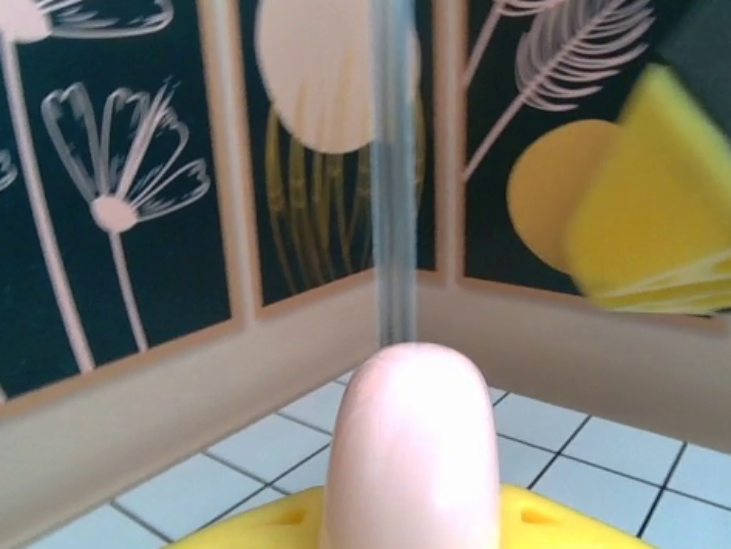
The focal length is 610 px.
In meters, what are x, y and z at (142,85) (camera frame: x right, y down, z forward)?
(-0.198, -0.168, 0.561)

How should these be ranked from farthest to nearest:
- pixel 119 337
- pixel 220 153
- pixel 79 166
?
pixel 220 153 → pixel 119 337 → pixel 79 166

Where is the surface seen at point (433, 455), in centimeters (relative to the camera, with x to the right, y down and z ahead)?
(0.7, 1.9, 6.3)

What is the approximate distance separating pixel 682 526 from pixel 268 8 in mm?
631

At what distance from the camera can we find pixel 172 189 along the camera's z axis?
0.598m

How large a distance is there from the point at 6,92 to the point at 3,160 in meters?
0.051

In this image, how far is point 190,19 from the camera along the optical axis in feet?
1.930

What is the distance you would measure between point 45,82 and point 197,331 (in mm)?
266

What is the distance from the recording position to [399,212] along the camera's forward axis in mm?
840

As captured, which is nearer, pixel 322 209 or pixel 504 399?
pixel 504 399

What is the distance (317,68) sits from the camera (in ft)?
2.371

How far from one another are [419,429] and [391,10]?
0.789m

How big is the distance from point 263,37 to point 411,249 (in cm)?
34.0

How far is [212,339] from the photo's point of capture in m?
0.659

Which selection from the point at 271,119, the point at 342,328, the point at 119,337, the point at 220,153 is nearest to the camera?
the point at 119,337

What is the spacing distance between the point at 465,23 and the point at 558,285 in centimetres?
33.3

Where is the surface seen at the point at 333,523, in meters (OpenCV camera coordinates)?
(-0.003, 0.026, 0.064)

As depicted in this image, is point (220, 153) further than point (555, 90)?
No

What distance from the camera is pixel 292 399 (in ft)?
2.506

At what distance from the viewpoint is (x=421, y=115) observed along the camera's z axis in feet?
2.639

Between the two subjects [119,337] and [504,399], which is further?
[504,399]

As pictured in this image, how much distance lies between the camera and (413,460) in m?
0.062

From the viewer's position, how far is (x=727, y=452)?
642 millimetres
